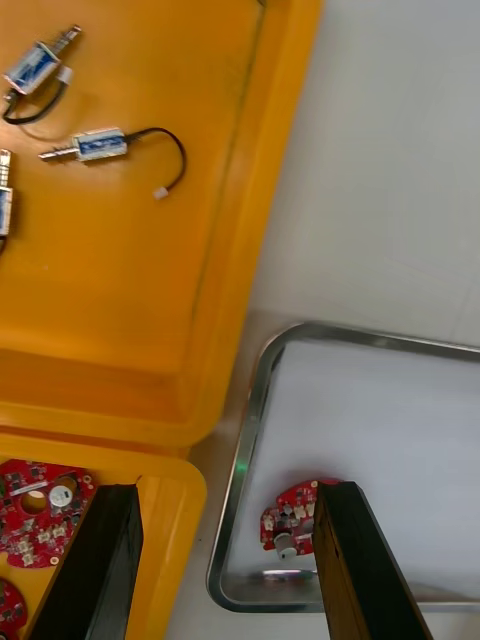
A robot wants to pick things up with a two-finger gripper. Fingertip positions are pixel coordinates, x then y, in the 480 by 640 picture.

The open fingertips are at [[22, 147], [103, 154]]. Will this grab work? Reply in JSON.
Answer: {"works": false, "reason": "finger_hits_object"}

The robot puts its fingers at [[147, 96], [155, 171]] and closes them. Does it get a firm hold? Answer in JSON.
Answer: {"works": true}

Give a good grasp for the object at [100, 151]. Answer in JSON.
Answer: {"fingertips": [[101, 116], [112, 177]]}

